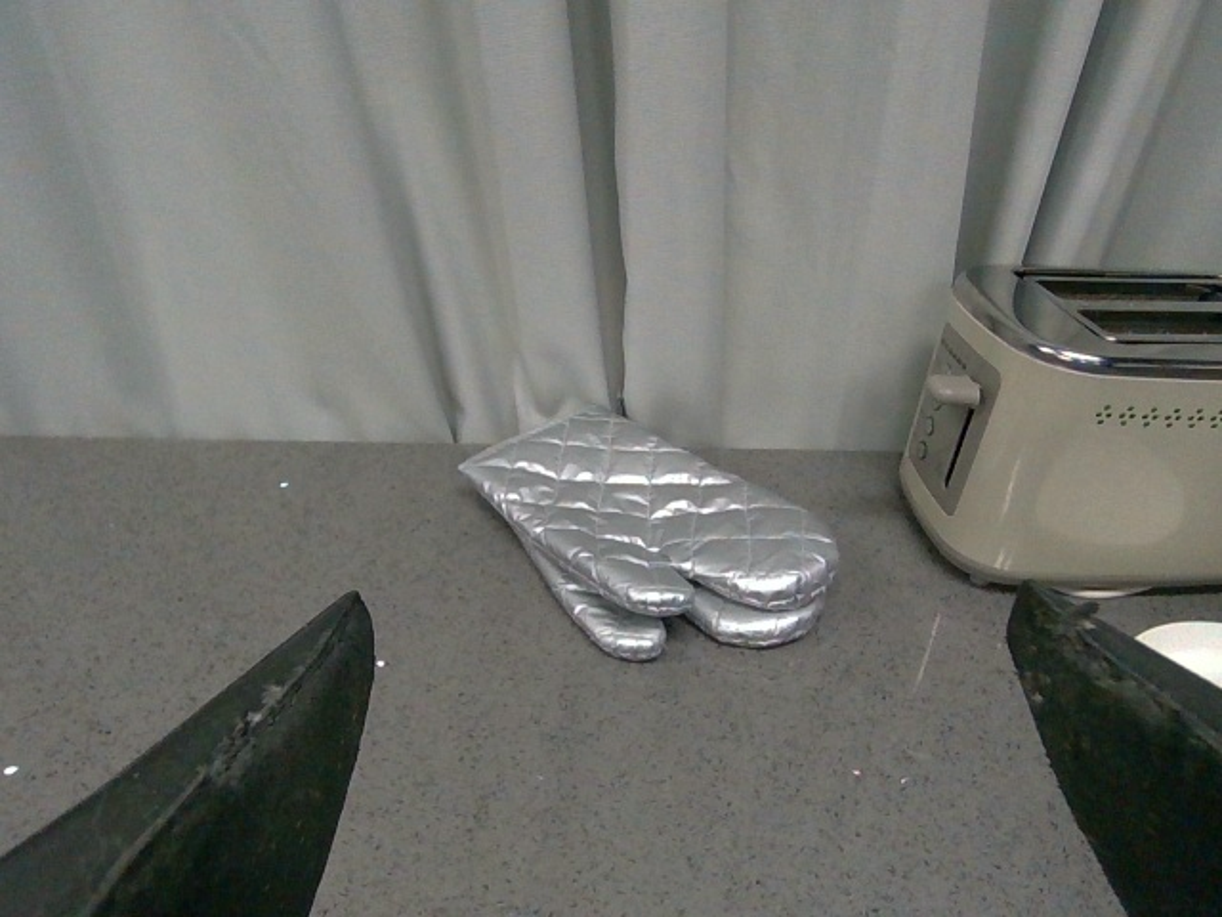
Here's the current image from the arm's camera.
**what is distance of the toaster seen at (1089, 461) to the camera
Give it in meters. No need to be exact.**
0.46

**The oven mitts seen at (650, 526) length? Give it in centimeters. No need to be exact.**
28

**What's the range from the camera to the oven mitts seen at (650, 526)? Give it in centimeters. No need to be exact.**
55

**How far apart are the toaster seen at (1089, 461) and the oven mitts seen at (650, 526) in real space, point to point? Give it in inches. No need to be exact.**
11

